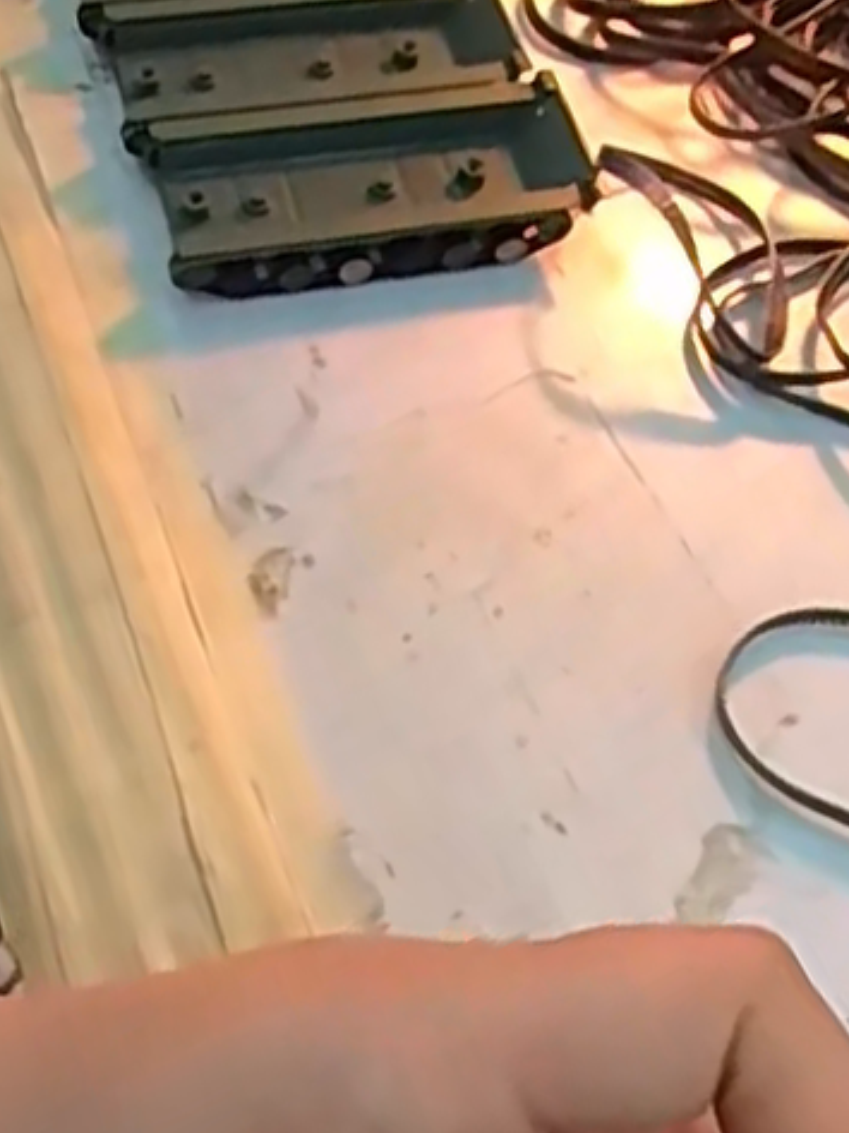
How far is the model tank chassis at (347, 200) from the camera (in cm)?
34.0
